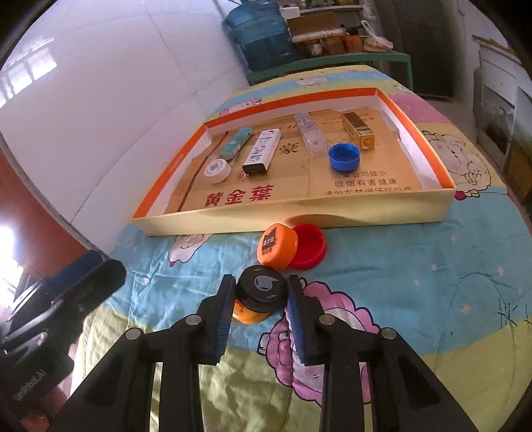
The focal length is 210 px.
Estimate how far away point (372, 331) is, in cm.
9.1
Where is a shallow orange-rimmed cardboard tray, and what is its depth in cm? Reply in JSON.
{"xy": [180, 203], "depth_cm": 23.6}
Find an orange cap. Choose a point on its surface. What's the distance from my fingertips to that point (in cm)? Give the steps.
Where the fingertips would meet: pixel (263, 283), depth ≈ 12.9 cm
Orange cap: pixel (278, 245), depth ≈ 12.4 cm
Ahead = object depth - fingertip depth = 12.4 - 12.9 = -0.5 cm
Right of the fingertips ≈ 0.8 cm
Down from the fingertips ≈ -2.6 cm
Total distance = sqrt(ahead^2 + right^2 + down^2) = sqrt((-0.5)^2 + 0.8^2 + (-2.6)^2) = 2.8 cm
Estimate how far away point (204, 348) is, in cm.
6.6
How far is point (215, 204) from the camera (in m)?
0.208
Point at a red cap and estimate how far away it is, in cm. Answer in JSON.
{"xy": [311, 251], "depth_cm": 12.7}
